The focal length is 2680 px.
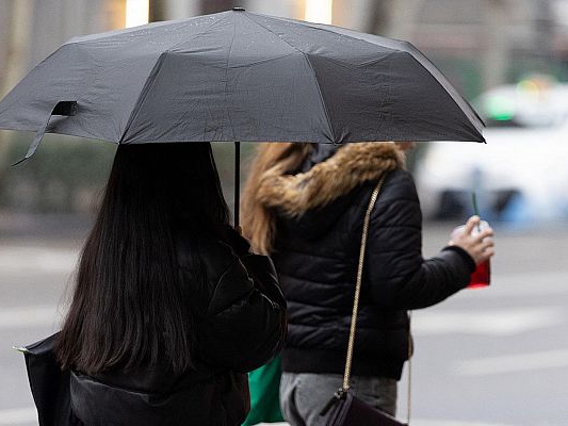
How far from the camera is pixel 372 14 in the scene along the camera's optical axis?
4011 centimetres

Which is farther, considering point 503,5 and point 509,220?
point 503,5

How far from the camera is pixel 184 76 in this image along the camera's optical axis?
254 inches

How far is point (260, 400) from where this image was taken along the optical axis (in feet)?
29.3

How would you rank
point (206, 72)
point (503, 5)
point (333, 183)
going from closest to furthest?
point (206, 72) < point (333, 183) < point (503, 5)

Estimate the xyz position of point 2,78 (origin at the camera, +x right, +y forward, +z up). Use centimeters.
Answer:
(-422, 4019, 202)

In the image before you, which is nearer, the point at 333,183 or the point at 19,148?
the point at 333,183

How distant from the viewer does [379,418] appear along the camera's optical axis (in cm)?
764

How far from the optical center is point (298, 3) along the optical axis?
54004 millimetres

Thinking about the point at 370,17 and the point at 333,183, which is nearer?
the point at 333,183

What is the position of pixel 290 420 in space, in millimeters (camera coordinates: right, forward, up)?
(20, 8586, -665)

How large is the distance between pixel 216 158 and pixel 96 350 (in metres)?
32.2

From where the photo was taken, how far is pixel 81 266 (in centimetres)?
669

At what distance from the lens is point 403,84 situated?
6.99 m

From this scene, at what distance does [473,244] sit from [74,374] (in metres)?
2.35

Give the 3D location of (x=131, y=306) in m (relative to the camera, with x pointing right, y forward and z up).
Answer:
(-0.37, 6.42, -0.22)

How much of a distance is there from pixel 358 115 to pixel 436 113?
39cm

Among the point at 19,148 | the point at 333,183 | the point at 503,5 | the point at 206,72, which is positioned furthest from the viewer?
the point at 503,5

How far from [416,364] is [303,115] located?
12776 millimetres

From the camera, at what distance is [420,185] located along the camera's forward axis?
39924mm

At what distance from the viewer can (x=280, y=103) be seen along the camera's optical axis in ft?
21.4

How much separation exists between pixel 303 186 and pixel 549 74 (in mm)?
62970

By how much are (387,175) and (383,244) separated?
0.28 meters
